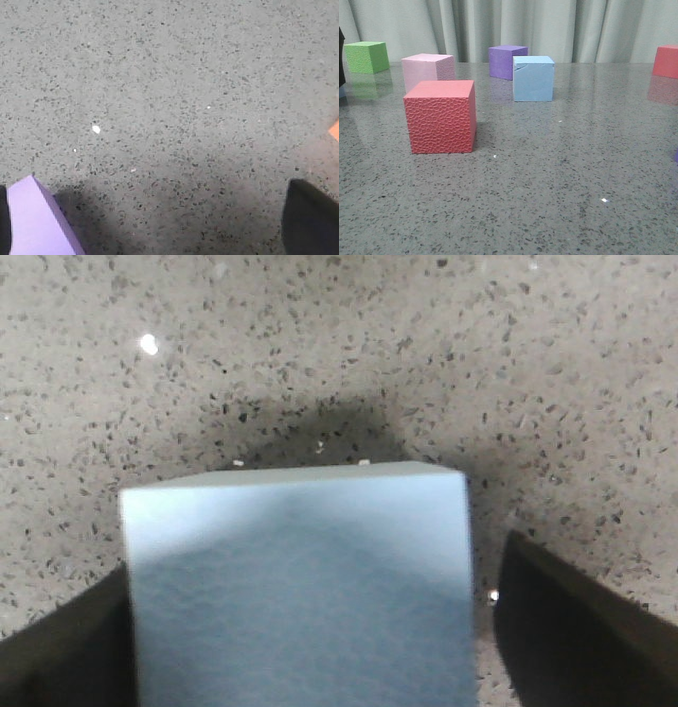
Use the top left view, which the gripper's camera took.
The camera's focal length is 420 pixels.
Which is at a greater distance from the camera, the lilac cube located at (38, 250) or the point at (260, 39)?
The point at (260, 39).

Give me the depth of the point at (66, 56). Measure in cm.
~31.6 cm.

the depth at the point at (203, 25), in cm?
~33.3 cm.

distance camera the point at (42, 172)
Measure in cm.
~28.5 cm.

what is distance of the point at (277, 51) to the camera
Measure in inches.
~13.0 in.

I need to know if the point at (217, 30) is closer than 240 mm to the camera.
Nope.

